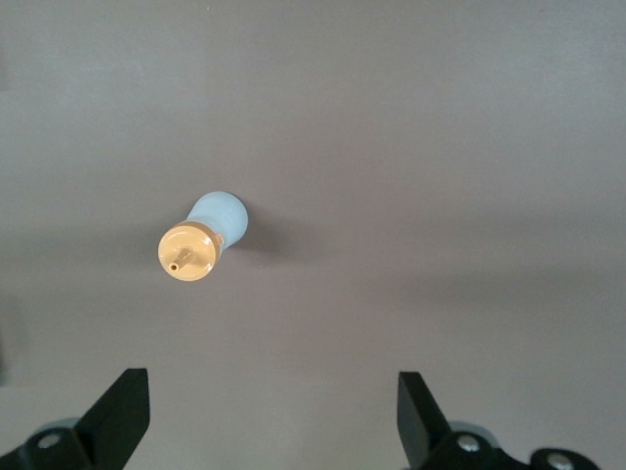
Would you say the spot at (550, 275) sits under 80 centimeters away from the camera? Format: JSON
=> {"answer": true}
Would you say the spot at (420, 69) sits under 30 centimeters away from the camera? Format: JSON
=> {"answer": false}
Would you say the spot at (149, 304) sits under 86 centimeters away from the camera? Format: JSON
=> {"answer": true}
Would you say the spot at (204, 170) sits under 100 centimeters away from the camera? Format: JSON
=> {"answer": true}
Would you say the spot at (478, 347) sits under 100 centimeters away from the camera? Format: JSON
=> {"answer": true}
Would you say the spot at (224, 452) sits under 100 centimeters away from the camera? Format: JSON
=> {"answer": true}
